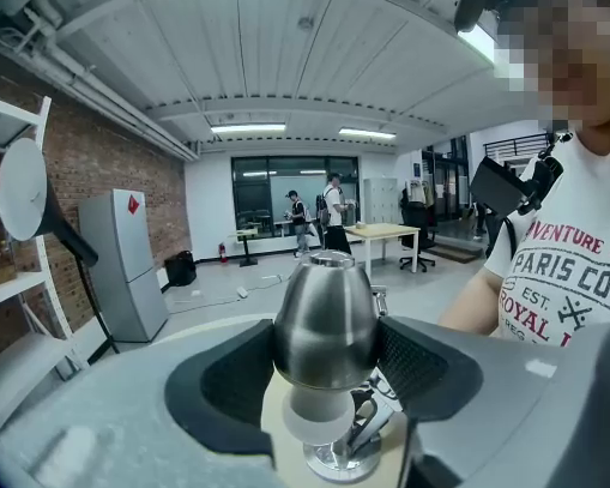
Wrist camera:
[request] Please tell me the depth of the spot at pixel (264, 124) as seen from the camera.
[reply] 238 centimeters.
[request] Determine the additional camera distance of the spot at pixel (189, 218) over the spot at pixel (339, 89).
[reply] 189 centimeters.
[request] Can you estimate how far the spot at pixel (234, 314) is from the spot at pixel (339, 89)?
[reply] 317 centimeters.
